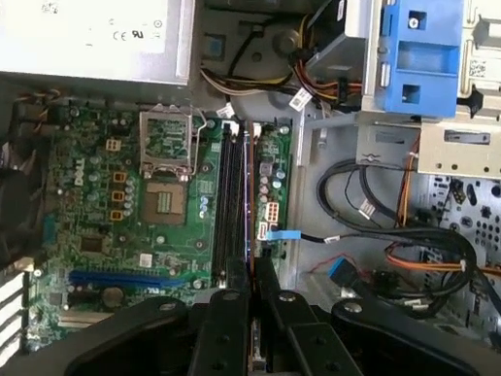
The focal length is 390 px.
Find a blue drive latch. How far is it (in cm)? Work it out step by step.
Pixel: (422, 23)
Opposite edges: (383, 42), (460, 47)
Apparent size = sqrt((460 - 383)^2 + (47 - 42)^2) = 77 px
Physical size ≈ 4.3 cm
Depth = focal length * physical size / apparent size = 390 * 4.3 / 77 = 21.8 cm
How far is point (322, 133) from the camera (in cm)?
37.0
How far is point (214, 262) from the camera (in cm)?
37.0
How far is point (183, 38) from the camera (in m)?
0.23
